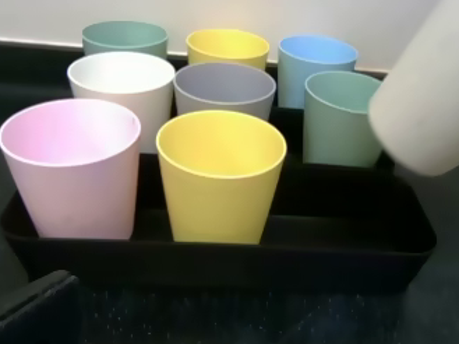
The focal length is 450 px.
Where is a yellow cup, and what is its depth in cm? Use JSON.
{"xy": [222, 147], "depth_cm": 29.1}
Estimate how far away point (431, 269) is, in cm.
31.8
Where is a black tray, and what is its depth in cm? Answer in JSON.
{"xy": [349, 234], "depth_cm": 34.1}
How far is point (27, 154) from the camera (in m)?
0.255
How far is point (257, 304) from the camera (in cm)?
27.8
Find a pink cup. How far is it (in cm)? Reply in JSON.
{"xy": [67, 141], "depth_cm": 28.1}
